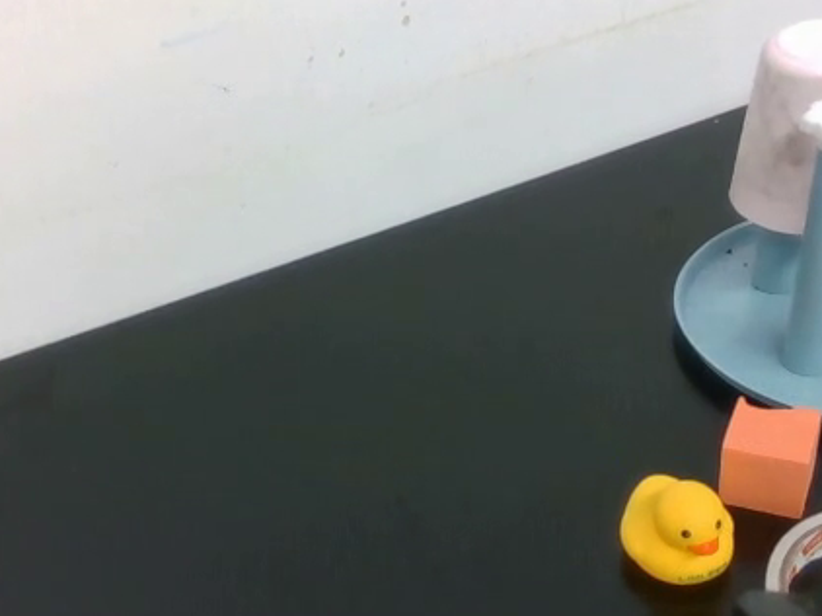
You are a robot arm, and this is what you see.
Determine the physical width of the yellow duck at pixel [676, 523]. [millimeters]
47

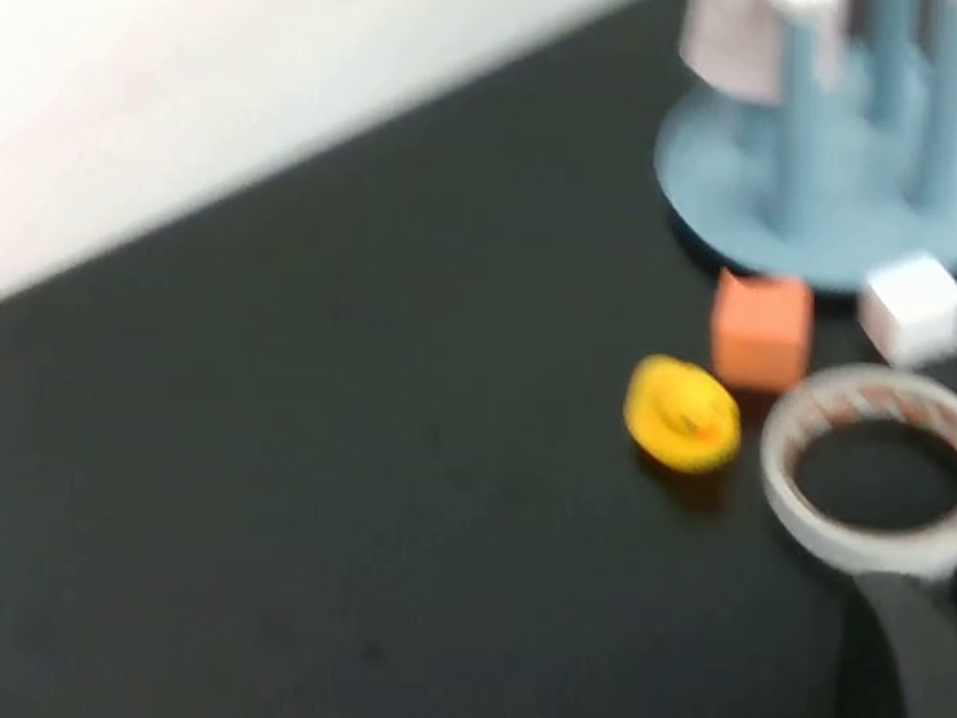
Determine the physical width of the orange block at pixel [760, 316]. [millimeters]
46

